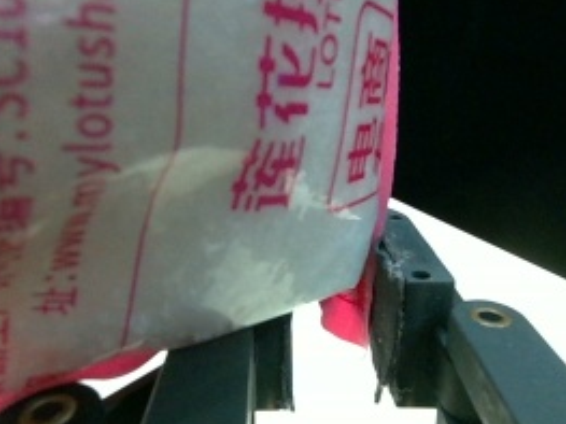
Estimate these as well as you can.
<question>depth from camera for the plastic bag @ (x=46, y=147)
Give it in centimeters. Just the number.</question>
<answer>4.5</answer>
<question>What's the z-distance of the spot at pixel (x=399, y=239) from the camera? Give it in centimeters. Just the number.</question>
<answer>8.8</answer>
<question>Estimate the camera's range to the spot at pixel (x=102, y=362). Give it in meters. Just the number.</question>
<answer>0.062</answer>
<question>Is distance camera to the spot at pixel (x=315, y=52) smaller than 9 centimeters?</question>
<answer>Yes.</answer>
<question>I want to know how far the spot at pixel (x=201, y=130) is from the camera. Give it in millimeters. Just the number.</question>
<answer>53</answer>
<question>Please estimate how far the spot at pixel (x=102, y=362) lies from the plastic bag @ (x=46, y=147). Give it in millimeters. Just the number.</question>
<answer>31</answer>
